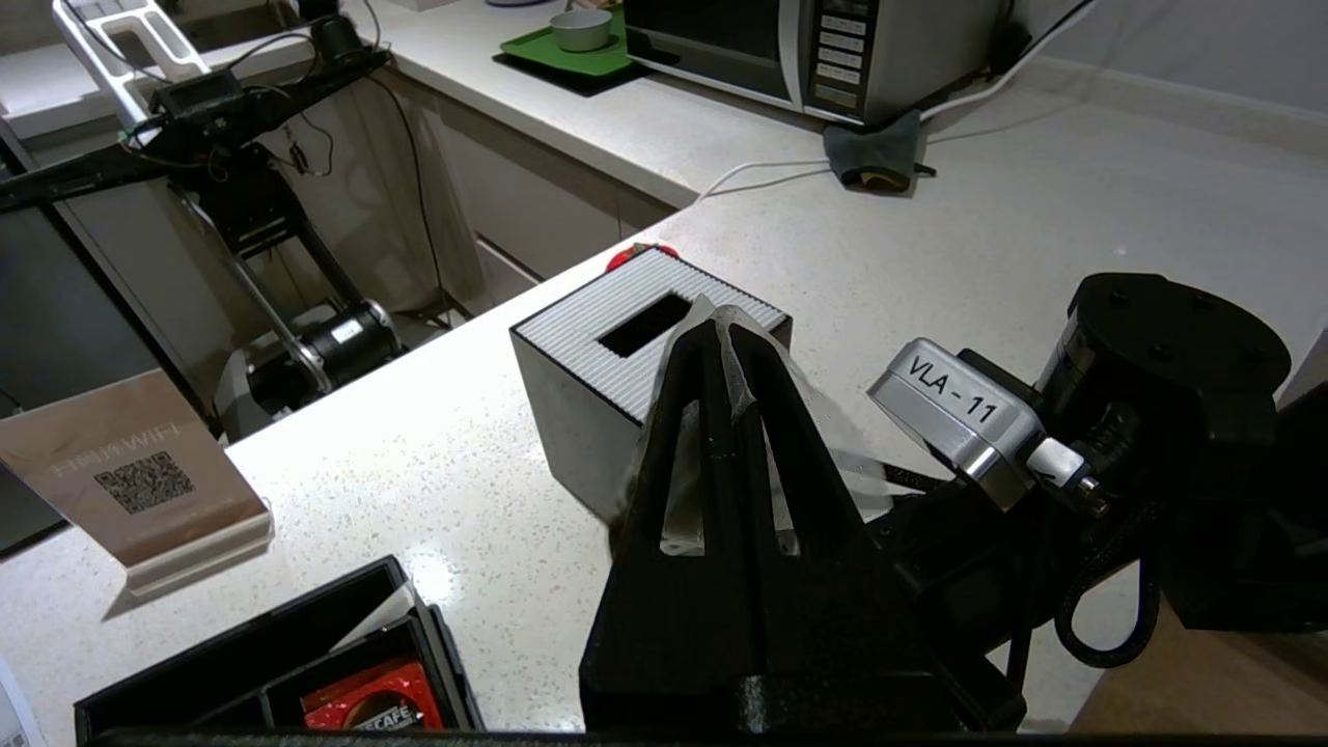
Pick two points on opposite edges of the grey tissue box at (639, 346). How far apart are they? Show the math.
Real size ≈ 17.6 cm
Edges: (541, 442), (712, 276)
Size in the image = √((712 − 541)² + (442 − 276)²) = 238 px
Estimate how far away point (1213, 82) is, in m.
0.88
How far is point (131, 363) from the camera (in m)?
1.72
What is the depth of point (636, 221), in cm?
101.5
